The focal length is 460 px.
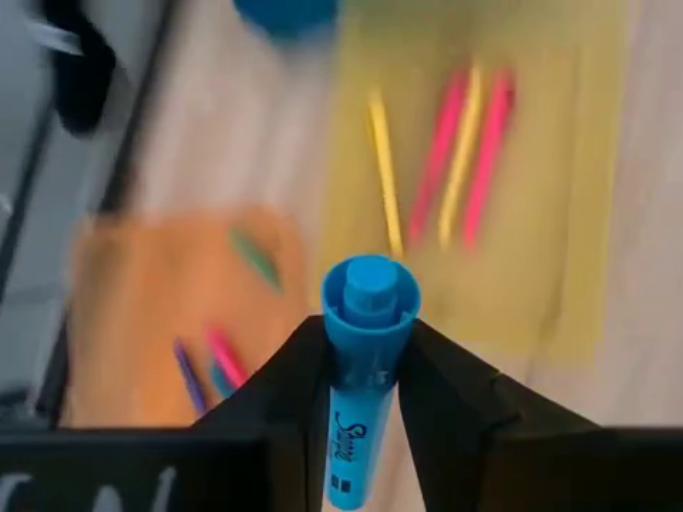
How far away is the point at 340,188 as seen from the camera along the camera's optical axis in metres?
0.390

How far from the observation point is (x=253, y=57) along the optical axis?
1.370 feet

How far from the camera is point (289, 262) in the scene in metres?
0.397

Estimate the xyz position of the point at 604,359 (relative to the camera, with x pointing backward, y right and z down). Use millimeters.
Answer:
(-344, 193, 76)

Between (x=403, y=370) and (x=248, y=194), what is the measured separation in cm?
34.2

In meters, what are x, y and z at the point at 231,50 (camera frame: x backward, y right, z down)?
(-0.423, -0.102, -0.190)

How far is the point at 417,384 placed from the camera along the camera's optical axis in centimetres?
8.4

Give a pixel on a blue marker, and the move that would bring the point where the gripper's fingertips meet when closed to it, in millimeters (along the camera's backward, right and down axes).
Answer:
(362, 307), offset (27, -2, -11)

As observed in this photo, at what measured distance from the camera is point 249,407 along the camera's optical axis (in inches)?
2.50

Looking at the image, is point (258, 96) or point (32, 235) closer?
point (258, 96)

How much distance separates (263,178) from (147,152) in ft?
0.405

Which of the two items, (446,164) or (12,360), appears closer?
(446,164)

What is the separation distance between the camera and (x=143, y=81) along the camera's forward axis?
427 millimetres

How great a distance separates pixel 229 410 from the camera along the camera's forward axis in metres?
0.063

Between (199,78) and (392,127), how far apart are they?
0.189m

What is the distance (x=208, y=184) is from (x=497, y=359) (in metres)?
0.289

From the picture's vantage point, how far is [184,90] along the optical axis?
1.411 feet

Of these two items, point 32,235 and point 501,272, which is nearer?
point 501,272
